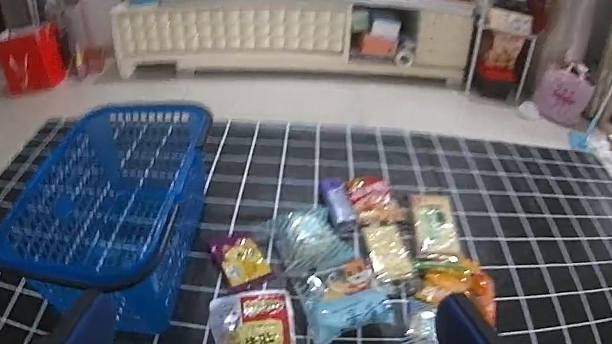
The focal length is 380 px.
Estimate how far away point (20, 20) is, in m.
2.647
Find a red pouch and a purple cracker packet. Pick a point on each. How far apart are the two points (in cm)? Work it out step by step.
Red pouch: pixel (250, 324), depth ≈ 34.7 cm
Purple cracker packet: pixel (236, 254), depth ≈ 42.1 cm
Offset in the image plane ≈ 5.9 cm
Depth offset = 42.1 - 34.7 = 7.4 cm
Total distance = √(offset in the image plane² + depth offset²) = √(5.9² + 7.4²) = 9.5 cm
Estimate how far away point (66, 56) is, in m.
1.881
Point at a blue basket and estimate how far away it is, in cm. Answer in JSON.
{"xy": [108, 217], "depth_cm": 47.4}
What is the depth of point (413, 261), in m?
0.404
